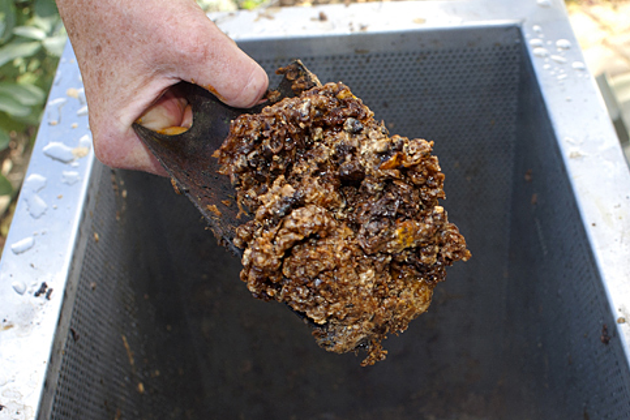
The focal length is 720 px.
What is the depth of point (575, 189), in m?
0.418
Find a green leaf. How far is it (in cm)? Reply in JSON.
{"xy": [3, 58], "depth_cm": 58.2}
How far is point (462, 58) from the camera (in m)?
0.502
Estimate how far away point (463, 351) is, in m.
0.573
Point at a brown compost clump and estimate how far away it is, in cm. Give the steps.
Pixel: (338, 215)
Opposite edges: (278, 72), (401, 330)
Size in the image = sqrt((401 - 278)^2 + (330 - 72)^2) = 286 px
True size: about 15.1 cm
Depth = focal length * true size / size in the image = 720 * 15.1 / 286 = 38.0 cm
